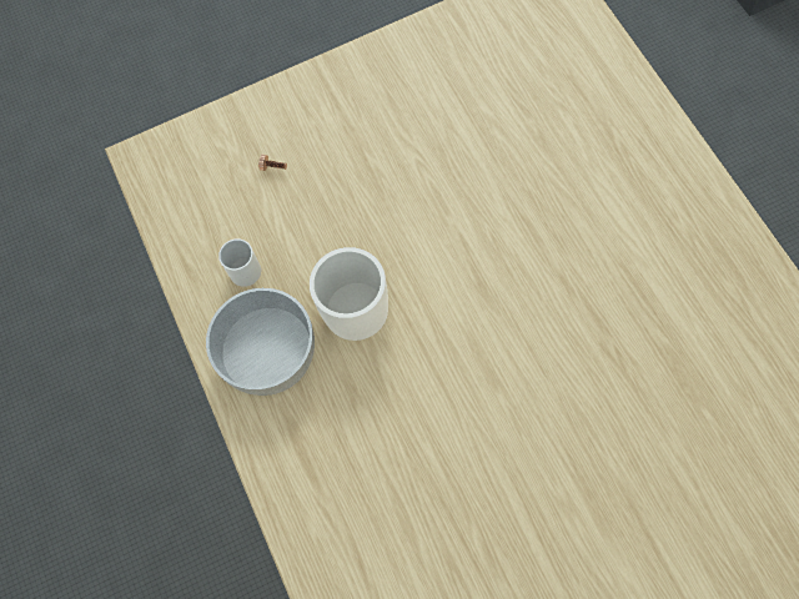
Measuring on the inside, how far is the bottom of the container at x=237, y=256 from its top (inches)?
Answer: 2 inches
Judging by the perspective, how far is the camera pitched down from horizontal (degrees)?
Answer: 68 deg
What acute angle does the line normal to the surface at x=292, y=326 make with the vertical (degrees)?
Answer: 1 deg
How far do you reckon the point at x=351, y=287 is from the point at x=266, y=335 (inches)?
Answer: 4 inches
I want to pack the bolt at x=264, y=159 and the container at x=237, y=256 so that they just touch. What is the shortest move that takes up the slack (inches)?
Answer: 4 inches
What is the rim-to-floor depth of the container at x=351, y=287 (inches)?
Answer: 3 inches
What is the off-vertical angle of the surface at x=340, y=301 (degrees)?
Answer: 90 deg
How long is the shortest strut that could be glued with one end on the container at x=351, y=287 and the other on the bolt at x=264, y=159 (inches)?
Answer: 6 inches
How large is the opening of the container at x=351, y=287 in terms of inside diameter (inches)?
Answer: 3 inches
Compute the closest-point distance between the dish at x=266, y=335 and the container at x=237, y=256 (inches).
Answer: 1 inch
